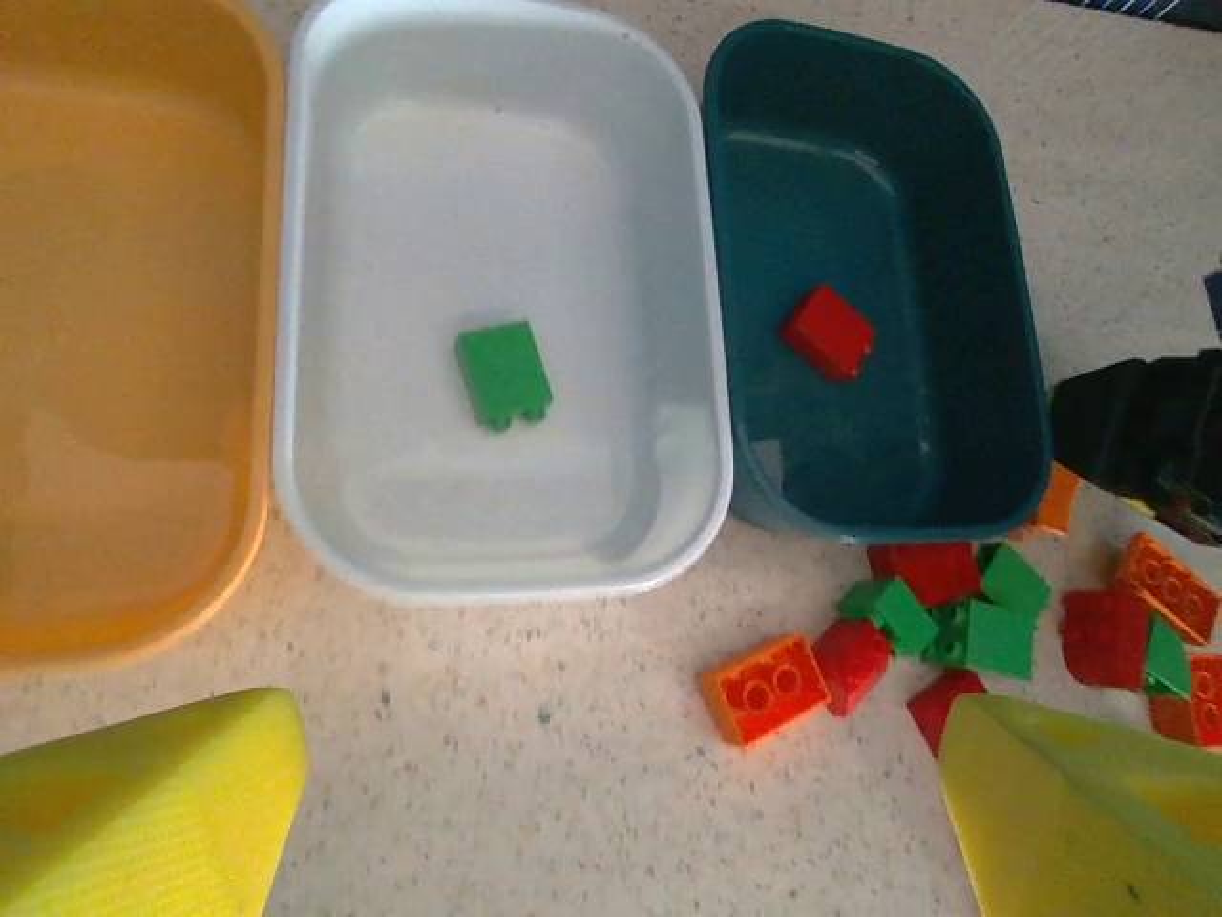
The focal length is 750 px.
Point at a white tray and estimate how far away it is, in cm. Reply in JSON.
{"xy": [440, 170], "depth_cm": 34.1}
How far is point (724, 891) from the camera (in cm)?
31.4
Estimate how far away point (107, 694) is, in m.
0.26
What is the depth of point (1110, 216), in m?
0.49
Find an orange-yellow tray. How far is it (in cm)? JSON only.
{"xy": [113, 344], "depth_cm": 28.5}
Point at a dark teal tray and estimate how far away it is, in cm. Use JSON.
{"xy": [877, 211], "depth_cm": 41.8}
